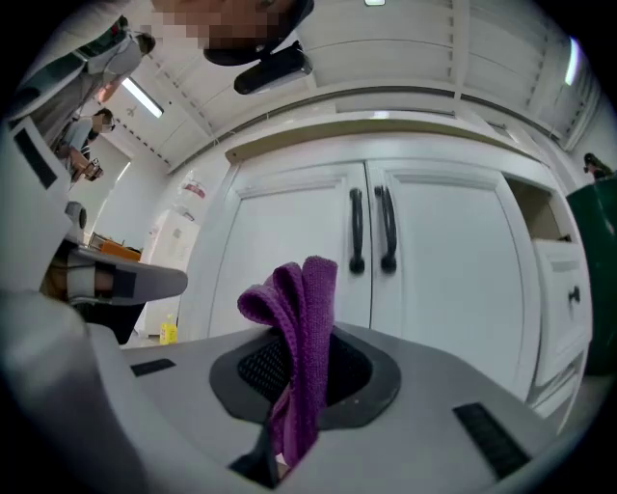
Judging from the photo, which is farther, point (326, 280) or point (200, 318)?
point (200, 318)

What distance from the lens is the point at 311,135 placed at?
0.269 m

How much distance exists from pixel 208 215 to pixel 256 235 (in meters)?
0.163

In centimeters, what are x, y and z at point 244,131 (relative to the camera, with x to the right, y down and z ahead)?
(-98.5, -177.0, 175.9)

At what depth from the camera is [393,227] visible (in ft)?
0.478

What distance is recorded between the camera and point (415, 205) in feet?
0.561

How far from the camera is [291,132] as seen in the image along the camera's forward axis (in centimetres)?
26.8

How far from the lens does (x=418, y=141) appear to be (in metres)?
0.201

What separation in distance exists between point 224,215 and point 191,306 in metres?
0.188

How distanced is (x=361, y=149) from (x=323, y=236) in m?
0.187

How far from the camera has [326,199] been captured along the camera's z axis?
215mm

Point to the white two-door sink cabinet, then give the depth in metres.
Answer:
[289, 250], 0.202 metres

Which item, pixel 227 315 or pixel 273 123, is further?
pixel 273 123

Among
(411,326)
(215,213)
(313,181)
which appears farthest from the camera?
(215,213)

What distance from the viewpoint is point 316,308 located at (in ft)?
0.253

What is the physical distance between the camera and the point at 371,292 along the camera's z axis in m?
0.153

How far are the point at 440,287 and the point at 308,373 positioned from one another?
0.165 metres

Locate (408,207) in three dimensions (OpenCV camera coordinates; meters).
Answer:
(0.134, -0.055, 0.173)
